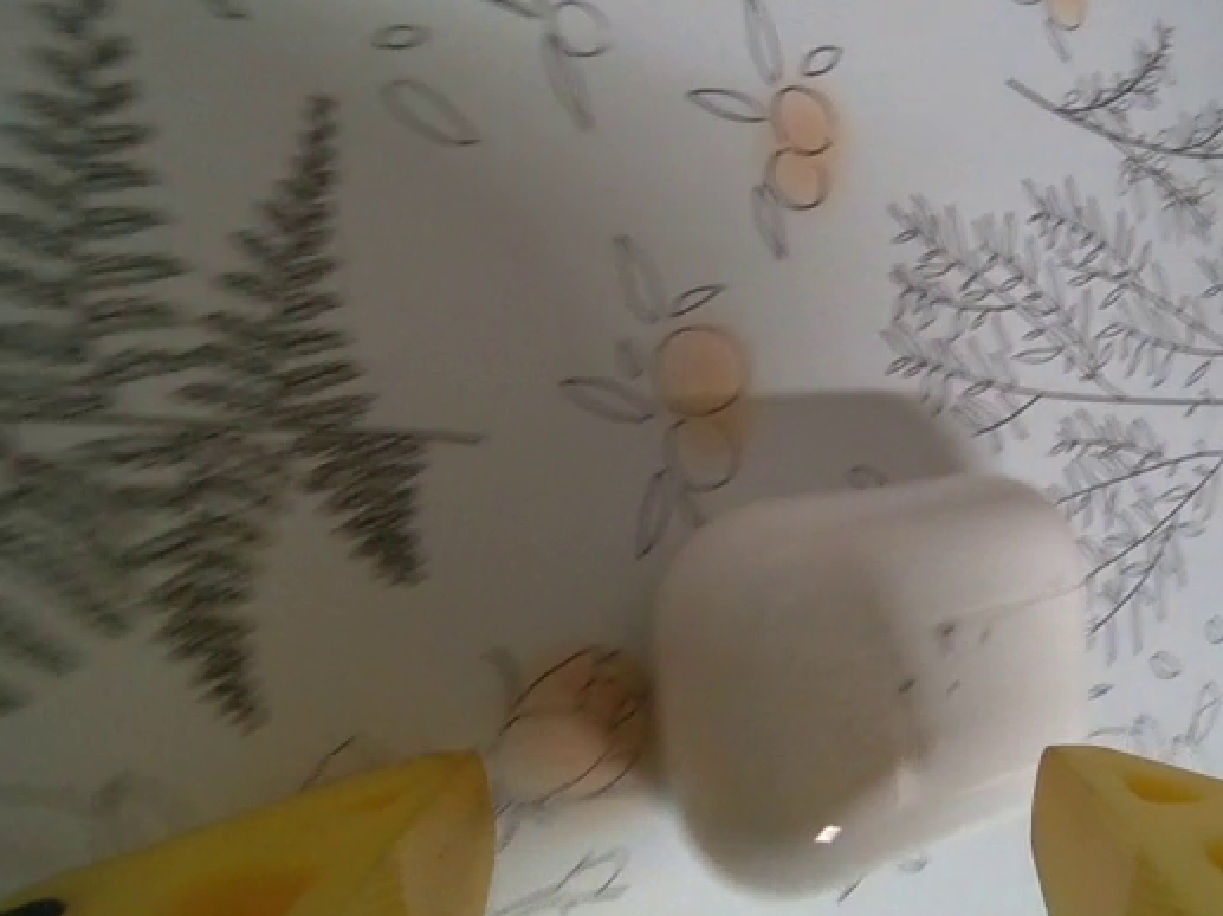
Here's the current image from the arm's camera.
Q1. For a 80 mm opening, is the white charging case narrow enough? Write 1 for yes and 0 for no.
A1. 1

